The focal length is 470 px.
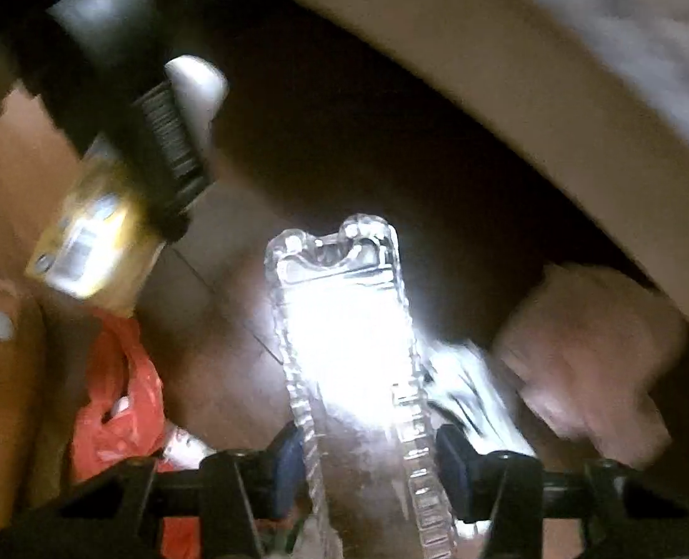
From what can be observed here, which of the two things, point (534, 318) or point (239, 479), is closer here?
point (239, 479)

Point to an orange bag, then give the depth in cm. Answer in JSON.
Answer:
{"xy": [121, 411], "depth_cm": 25.4}

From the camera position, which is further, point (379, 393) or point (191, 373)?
point (191, 373)

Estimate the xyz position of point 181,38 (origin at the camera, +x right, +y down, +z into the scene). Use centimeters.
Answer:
(-15.7, -23.2, 38.2)

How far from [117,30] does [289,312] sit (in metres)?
0.107

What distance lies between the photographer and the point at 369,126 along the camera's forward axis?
14.10 inches

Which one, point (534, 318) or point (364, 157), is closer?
point (534, 318)

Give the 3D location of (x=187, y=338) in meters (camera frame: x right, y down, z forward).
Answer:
(-0.107, 0.038, 0.303)

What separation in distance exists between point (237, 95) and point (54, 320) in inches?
9.14

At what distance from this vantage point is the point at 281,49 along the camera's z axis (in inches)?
14.90

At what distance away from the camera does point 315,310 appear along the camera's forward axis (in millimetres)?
127

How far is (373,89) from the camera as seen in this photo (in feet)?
1.210

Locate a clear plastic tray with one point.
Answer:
[346,336]

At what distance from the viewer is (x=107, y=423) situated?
0.247 m

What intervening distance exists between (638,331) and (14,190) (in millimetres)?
498

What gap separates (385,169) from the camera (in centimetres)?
34.8

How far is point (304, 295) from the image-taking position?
128 mm

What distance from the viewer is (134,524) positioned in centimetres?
6.1

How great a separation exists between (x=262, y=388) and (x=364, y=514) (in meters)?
0.185
